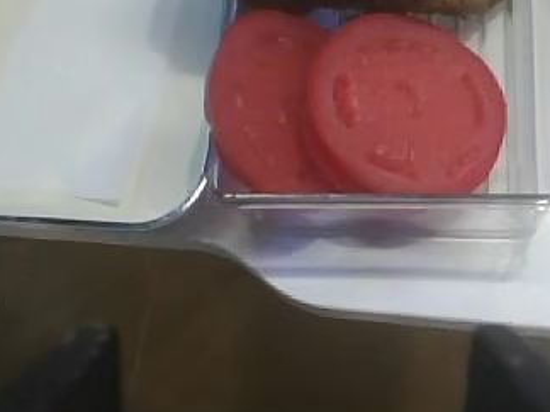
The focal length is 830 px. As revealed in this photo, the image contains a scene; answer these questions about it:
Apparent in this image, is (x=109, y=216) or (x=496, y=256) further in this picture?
(x=109, y=216)

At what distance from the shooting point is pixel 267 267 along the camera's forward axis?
0.35 m

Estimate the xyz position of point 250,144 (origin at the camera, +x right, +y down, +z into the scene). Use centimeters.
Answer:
(-0.9, -2.3, 31.2)

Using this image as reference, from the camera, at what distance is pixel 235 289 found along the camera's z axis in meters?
1.21

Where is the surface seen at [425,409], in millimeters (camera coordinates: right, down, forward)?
(202, 274, 1106)

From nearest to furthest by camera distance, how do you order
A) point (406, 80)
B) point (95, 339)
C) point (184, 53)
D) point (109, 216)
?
point (95, 339), point (406, 80), point (109, 216), point (184, 53)

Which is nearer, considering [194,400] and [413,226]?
[413,226]

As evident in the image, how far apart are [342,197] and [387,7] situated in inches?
3.45

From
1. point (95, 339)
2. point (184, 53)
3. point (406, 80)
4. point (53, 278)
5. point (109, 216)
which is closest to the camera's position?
point (95, 339)

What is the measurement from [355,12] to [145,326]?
93.6 cm

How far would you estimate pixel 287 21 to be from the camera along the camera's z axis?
338 millimetres

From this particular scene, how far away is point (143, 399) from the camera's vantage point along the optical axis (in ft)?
3.87

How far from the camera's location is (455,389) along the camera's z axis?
1108mm

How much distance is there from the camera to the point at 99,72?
0.39 m

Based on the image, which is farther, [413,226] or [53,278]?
[53,278]

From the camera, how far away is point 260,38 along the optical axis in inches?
12.87

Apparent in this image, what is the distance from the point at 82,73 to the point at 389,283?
175mm

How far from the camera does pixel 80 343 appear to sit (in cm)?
10.9

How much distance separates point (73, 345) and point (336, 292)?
0.23 meters

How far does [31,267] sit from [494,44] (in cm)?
104.5

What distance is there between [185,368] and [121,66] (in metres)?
0.85

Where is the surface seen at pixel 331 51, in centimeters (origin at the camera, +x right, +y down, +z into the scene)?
(2.2, -6.0, 32.4)

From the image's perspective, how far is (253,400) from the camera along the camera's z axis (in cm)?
115.2
